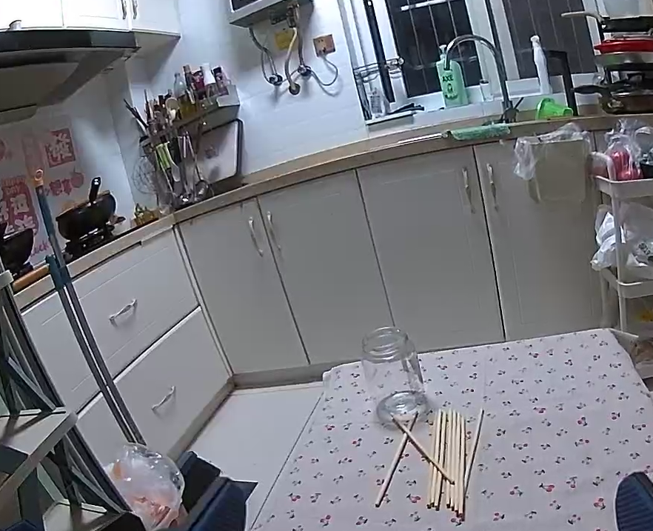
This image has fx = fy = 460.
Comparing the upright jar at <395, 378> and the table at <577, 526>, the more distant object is the upright jar.
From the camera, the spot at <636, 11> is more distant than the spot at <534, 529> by 0.92 meters.
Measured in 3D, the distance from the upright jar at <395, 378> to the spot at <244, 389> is 1.42 meters.
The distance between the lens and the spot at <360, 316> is 1.63 meters.
